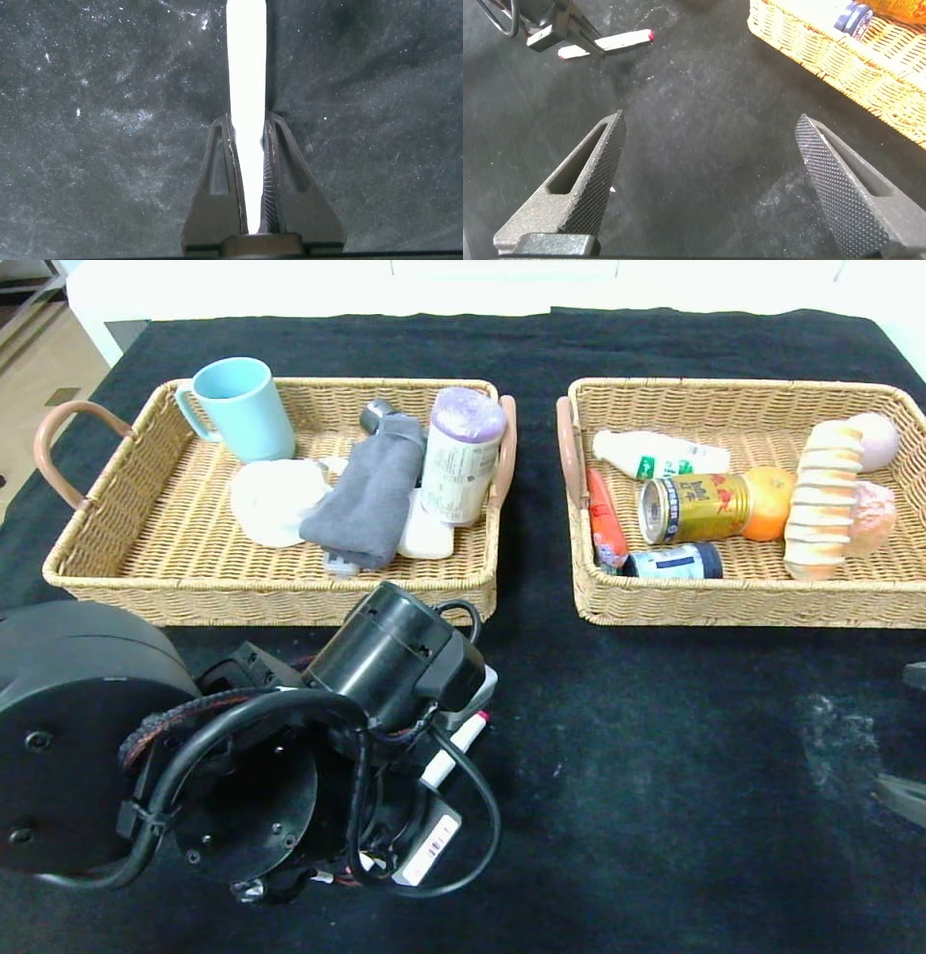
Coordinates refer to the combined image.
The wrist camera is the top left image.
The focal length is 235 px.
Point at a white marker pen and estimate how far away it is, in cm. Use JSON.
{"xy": [246, 59], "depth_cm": 9.8}
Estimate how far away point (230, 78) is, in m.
0.104
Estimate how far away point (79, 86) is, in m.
0.110
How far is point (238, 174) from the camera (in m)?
0.083
